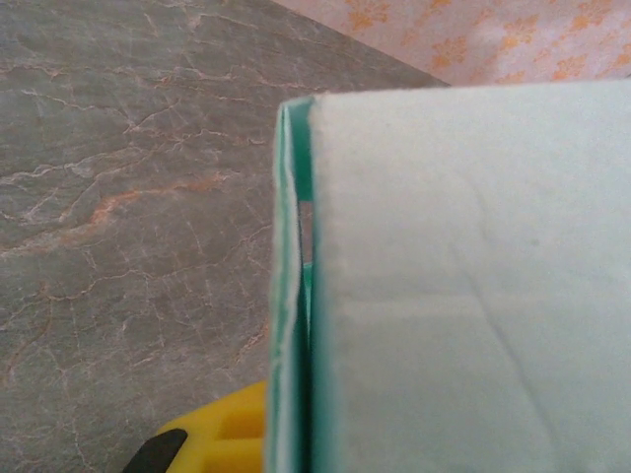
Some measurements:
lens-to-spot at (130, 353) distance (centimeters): 18.3
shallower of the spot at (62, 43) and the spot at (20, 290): spot at (20, 290)
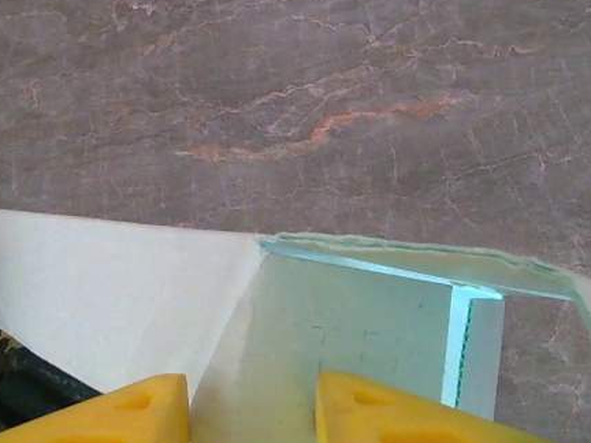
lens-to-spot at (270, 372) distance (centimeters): 9.7
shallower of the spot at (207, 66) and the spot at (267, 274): spot at (267, 274)
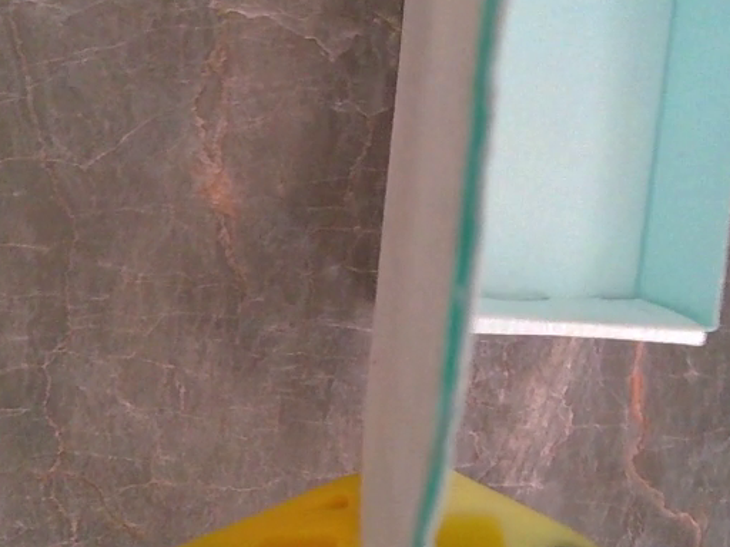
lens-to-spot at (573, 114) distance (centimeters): 20.6
